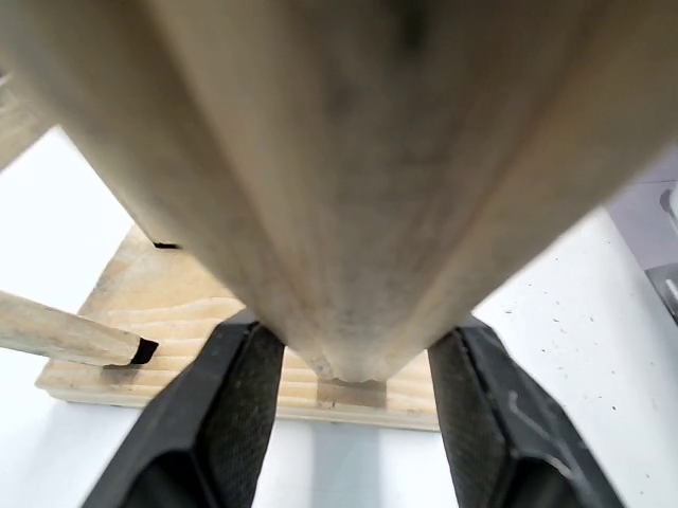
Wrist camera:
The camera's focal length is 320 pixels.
- Distance of the spot at 95,307 from the lens?
- 0.198 m
- Length of the straight line joining the spot at 193,279 and the spot at 572,113?
- 0.191 m
- Please determine how far apart the spot at 180,326 and the spot at 266,31 are.
- 0.167 m
- In three-dimensional space, how far apart are the spot at 463,152 and the spot at 373,286?
- 0.026 m
